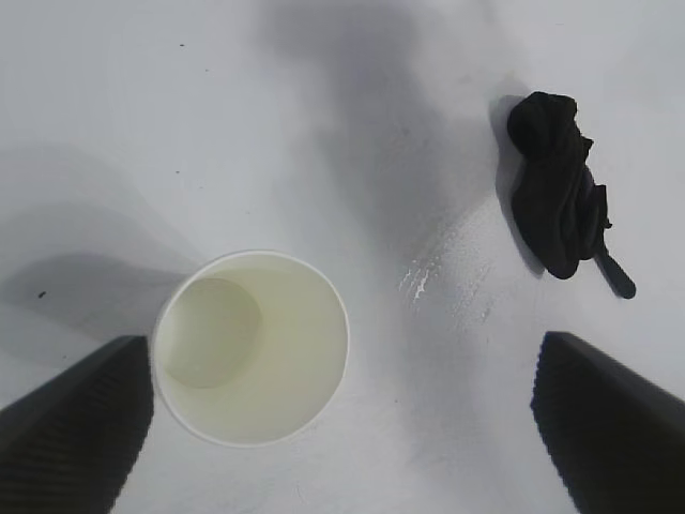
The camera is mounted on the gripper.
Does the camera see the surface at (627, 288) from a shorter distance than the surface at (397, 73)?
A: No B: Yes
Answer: A
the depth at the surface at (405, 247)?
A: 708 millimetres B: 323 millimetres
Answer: B
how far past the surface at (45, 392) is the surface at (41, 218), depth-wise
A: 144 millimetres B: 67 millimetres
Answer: A
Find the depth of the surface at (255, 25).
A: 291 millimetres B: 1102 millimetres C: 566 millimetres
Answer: A
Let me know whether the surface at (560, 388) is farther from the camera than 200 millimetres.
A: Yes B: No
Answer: B
